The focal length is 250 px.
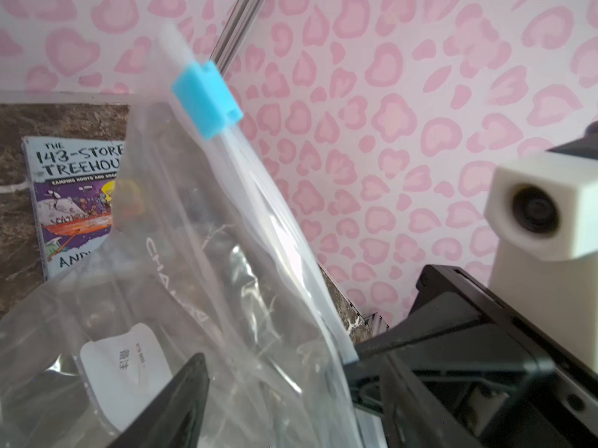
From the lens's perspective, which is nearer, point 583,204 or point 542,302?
point 583,204

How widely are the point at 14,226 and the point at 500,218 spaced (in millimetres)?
445

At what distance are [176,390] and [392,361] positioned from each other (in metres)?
0.069

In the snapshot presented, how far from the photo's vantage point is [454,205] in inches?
21.21

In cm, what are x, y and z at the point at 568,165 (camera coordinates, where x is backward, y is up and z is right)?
(-9.5, 2.0, 9.9)

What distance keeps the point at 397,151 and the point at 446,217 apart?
17.1cm

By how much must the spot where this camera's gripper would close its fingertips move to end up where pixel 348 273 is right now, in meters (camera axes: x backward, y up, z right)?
(-0.608, -0.078, 0.141)

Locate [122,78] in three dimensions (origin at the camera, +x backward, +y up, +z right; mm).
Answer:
(-472, 262, -339)

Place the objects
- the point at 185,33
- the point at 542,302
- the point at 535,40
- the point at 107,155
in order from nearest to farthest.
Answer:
the point at 542,302 < the point at 107,155 < the point at 535,40 < the point at 185,33

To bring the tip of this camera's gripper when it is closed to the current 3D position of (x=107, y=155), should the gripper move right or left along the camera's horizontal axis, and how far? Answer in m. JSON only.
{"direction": "left", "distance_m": 0.280}

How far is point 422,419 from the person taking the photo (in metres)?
0.065

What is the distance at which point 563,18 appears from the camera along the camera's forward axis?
38.6 cm

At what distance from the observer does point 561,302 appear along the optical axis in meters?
0.112

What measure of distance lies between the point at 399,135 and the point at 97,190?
53.9cm

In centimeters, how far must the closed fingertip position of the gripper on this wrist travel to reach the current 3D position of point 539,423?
11.3

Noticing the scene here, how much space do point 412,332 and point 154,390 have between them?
221mm

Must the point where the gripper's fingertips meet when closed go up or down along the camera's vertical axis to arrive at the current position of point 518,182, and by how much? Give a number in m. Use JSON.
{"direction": "up", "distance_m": 0.066}

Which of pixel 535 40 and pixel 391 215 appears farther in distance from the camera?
pixel 391 215

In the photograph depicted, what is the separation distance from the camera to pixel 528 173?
0.325 feet

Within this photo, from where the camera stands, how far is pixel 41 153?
31.1 cm

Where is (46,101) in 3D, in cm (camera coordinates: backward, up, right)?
(-37.6, 17.8, -39.1)

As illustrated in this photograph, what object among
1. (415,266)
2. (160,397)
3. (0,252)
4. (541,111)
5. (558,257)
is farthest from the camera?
(415,266)

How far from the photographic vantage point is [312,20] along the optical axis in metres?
0.514

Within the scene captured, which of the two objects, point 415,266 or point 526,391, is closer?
point 526,391

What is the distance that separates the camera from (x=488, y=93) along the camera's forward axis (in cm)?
45.1

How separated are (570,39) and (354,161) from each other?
1.201 feet

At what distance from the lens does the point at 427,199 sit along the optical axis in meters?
0.555
